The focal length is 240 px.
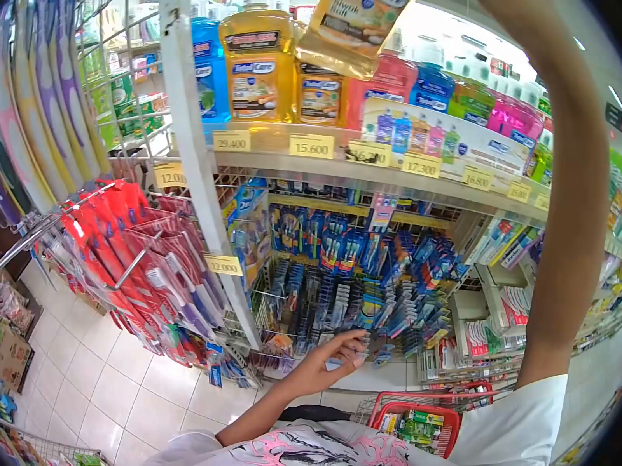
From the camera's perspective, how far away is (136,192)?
20.3 cm

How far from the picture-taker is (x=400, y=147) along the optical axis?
25.2 cm

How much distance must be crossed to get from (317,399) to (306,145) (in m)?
1.559

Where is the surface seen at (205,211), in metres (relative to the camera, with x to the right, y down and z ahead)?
(-0.106, -0.021, 0.224)

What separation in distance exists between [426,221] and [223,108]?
2.455ft

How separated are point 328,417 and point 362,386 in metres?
0.882

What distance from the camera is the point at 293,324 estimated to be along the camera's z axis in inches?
48.42

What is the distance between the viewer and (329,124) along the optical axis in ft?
0.960

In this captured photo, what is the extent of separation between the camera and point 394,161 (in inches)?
10.30

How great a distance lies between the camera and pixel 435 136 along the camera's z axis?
0.238 metres

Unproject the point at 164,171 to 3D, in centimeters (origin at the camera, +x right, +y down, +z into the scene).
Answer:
(-15.4, -6.5, 21.3)

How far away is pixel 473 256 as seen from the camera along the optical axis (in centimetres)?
52.8

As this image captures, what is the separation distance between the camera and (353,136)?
0.254 metres

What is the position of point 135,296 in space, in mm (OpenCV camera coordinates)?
(-225, 85, 240)

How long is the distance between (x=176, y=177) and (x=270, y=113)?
13.4 cm

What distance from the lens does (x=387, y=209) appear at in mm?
596

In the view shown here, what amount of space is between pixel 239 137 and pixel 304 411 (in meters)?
0.673
